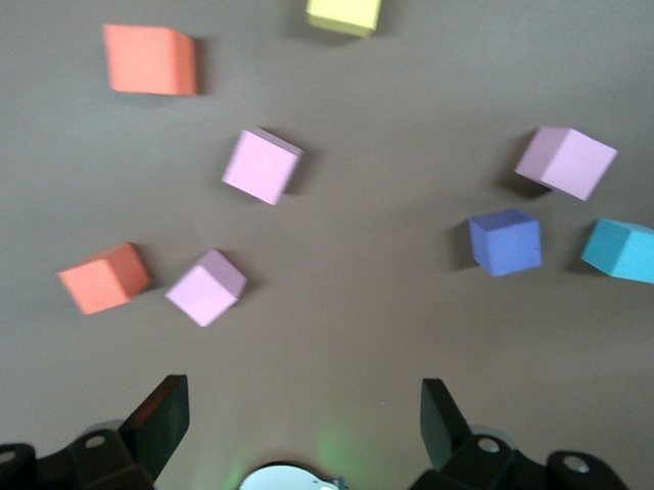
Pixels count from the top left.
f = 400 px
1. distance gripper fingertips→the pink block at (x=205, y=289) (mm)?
Around 334 millimetres
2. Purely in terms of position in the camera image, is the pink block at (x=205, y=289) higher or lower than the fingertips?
Higher
